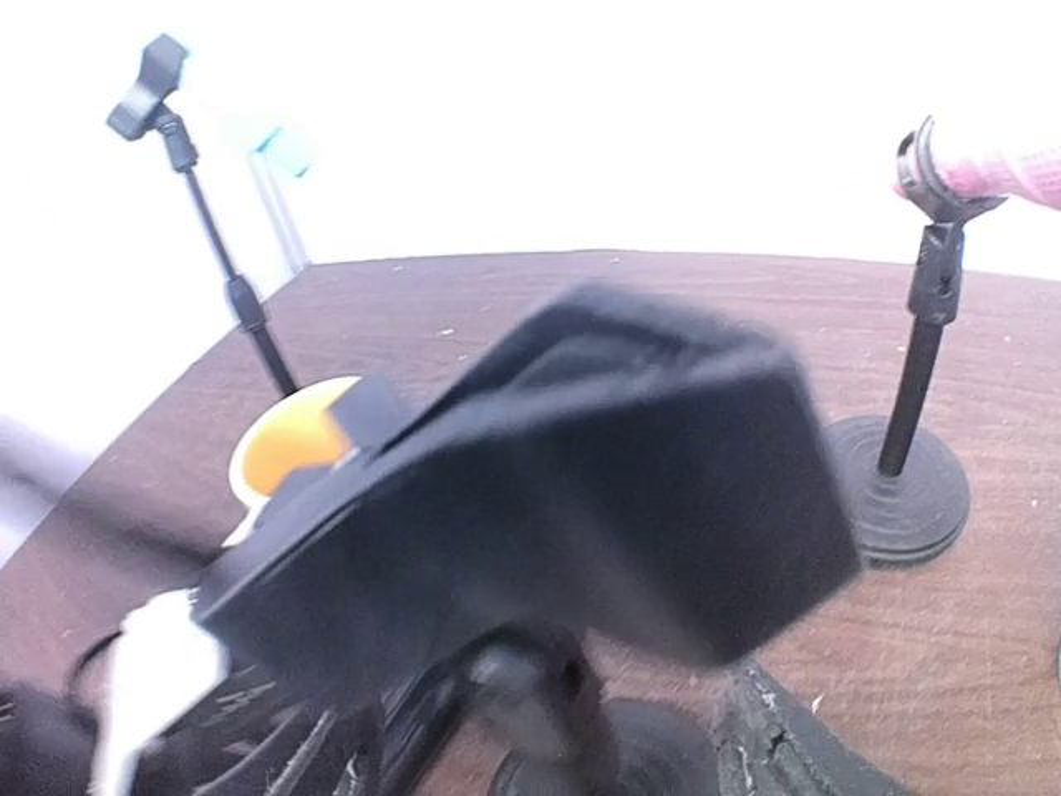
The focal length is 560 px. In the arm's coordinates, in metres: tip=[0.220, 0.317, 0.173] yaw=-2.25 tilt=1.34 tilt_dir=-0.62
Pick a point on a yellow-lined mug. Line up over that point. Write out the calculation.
Yellow-lined mug: pixel (295, 435)
Spot straight below the gripper: (548, 695)
Offset right in the image ≈ -0.151 m
Offset up in the image ≈ 0.173 m
Image right, in the arm's axes = (cos(yaw), sin(yaw)) = (cos(-2.25), sin(-2.25)) = (-0.628, -0.778)
Image up, in the arm's axes = (-sin(yaw), cos(yaw)) = (0.778, -0.628)
Move = offset right × image right + offset up × image up = -0.151 × (-0.628, -0.778) + 0.173 × (0.778, -0.628) = (0.229, 0.009) m
Goal = tip + move = (0.220, 0.317) + (0.229, 0.009) = (0.449, 0.326) m
Length of the move = √(0.229² + 0.009²) = 0.229 m
Lined up before the move (within 0.02 m)? 0.229 ≥ 0.02, so no
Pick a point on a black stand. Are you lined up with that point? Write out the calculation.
Black stand: pixel (904, 480)
Spot straight below the gripper: (548, 695)
Offset right in the image ≈ 0.176 m
Offset up in the image ≈ 0.147 m
Image right, in the arm's axes = (cos(yaw), sin(yaw)) = (cos(-2.25), sin(-2.25)) = (-0.628, -0.778)
Image up, in the arm's axes = (-sin(yaw), cos(yaw)) = (0.778, -0.628)
Move = offset right × image right + offset up × image up = 0.176 × (-0.628, -0.778) + 0.147 × (0.778, -0.628) = (0.004, -0.229) m
Goal = tip + move = (0.220, 0.317) + (0.004, -0.229) = (0.224, 0.088) m
Length of the move = √(0.004² + (-0.229)²) = 0.229 m
Lined up (within 0.02 m)? 0.229 ≥ 0.02, so no
